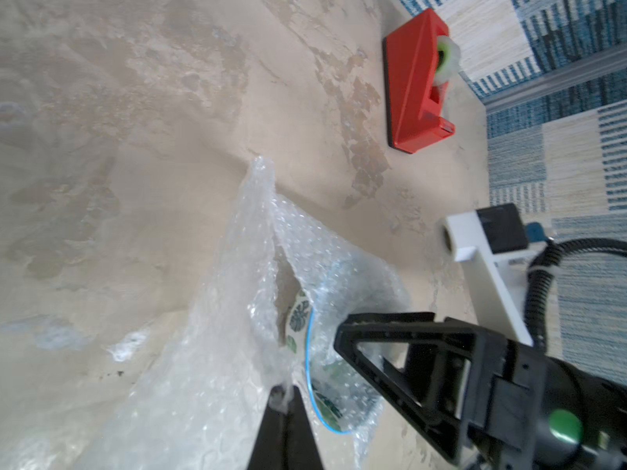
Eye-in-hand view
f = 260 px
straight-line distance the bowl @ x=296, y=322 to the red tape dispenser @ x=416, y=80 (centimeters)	31.5
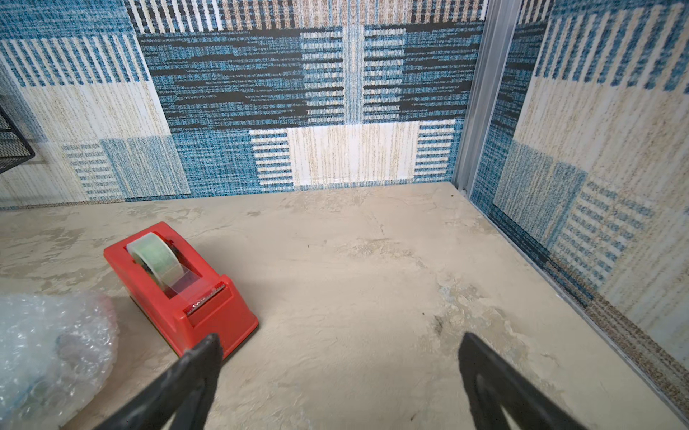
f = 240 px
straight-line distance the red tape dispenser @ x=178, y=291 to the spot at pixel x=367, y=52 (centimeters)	41.6
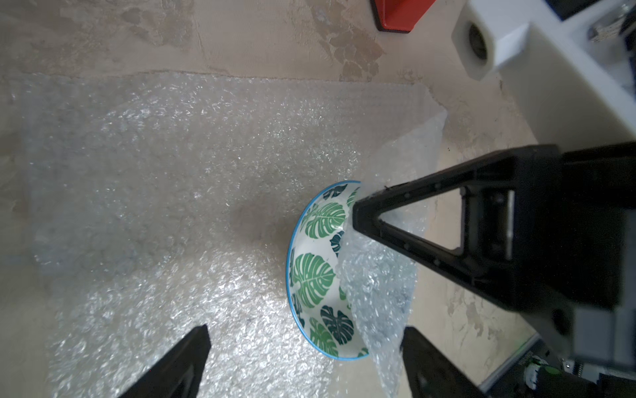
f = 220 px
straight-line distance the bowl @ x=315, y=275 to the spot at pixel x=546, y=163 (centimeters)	16.4
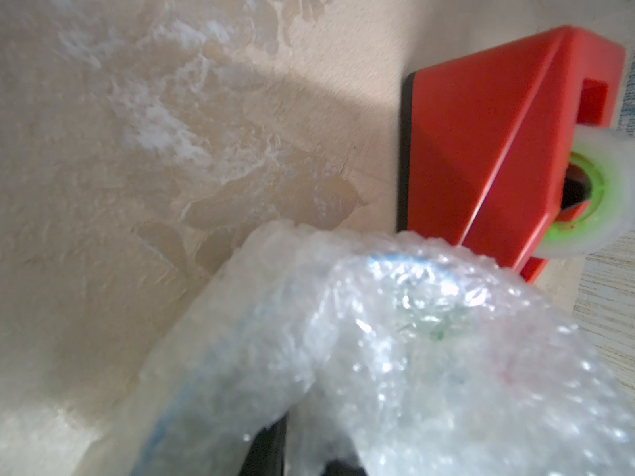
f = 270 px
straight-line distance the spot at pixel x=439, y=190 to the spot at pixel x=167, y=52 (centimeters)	12.2
